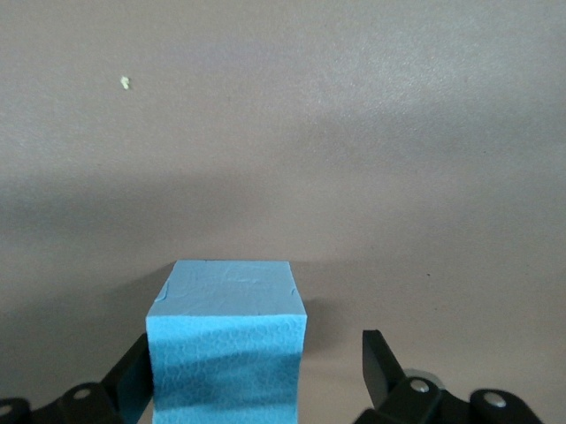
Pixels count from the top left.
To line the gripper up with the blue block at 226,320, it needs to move 1.1cm left.
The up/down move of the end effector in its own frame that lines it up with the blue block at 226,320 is 2.6cm up.
